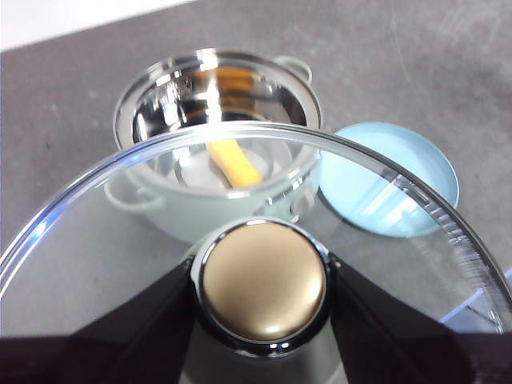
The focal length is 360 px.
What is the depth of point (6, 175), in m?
0.527
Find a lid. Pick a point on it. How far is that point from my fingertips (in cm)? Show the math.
Where the fingertips would meet: pixel (261, 265), depth ~ 13.3 cm
Lid: pixel (97, 276), depth ~ 42.5 cm
Forward = object depth - fingertip depth = 42.5 - 13.3 = 29.2 cm
Right of the fingertips ~ -19.1 cm
Down from the fingertips ~ 7.1 cm
Distance = sqrt(forward**2 + right**2 + down**2) = sqrt(29.2**2 + (-19.1)**2 + 7.1**2) = 35.6 cm
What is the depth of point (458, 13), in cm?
80.1
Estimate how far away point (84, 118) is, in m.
0.592
